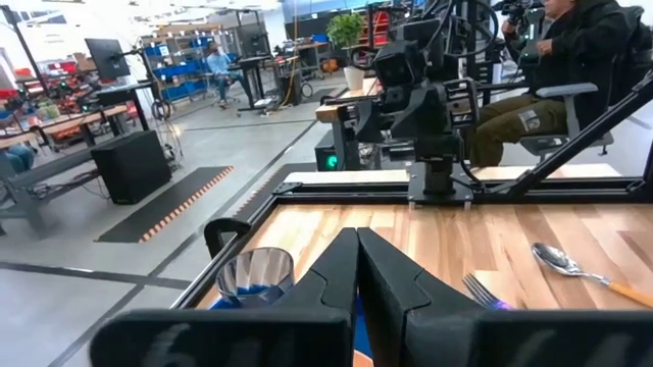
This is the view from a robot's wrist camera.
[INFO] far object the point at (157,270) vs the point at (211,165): The point at (211,165).
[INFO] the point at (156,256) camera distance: 2.2 m.
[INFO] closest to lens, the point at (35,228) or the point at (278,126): The point at (35,228).
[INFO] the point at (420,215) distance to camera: 0.7 m.
